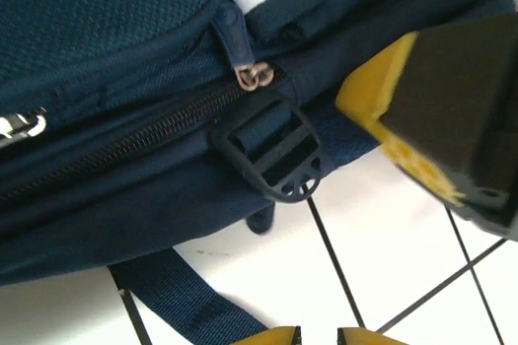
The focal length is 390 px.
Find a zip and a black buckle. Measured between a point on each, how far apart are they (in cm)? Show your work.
Zip: at (198, 112), depth ≈ 13.1 cm
Black buckle: at (283, 169), depth ≈ 14.2 cm
Difference in the image plane ≈ 3.3 cm
Depth difference = 14.2 - 13.1 = 1.1 cm
Straight-line distance = sqrt(difference in the image plane^2 + depth difference^2) = sqrt(3.3^2 + 1.1^2) = 3.5 cm
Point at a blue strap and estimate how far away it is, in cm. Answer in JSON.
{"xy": [161, 279], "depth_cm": 16.5}
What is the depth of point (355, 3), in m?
0.166
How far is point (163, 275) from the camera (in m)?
0.165
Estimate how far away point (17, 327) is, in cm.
13.9
